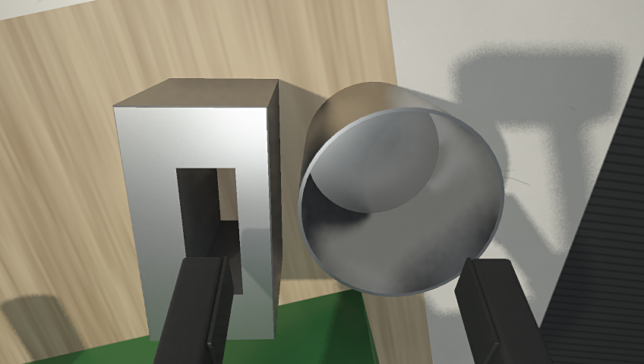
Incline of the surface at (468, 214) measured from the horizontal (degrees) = 88
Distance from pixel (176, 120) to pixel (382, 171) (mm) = 95
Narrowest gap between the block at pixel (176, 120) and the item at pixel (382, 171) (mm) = 9
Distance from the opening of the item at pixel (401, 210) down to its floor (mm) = 59
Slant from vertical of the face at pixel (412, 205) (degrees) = 3
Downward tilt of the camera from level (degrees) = 69
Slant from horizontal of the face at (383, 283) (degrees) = 89
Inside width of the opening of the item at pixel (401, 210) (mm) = 61
